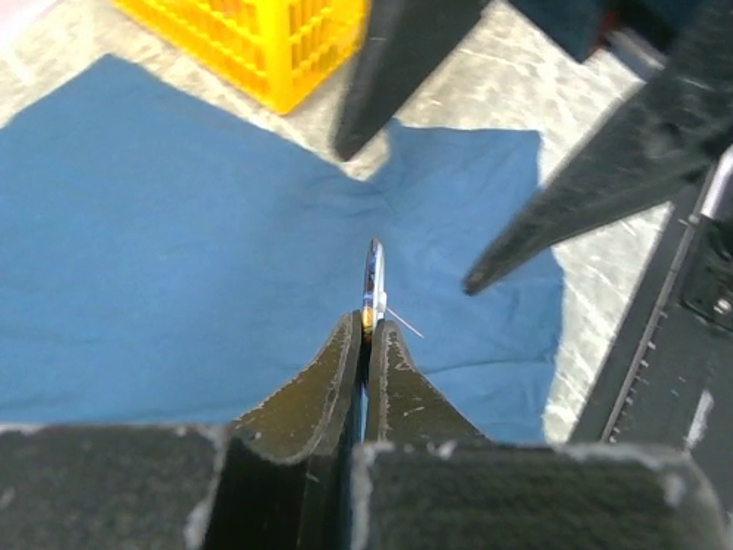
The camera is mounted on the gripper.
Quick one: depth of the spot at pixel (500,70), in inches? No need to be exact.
It's about 26 in away.
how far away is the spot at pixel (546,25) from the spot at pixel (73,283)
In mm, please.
Roughly 480 mm in a straight line.
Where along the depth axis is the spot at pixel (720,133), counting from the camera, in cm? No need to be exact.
Looks like 12 cm.
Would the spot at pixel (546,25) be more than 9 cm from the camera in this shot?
Yes.
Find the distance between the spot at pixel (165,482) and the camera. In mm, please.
About 33 mm.
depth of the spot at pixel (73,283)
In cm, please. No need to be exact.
Maybe 53 cm.
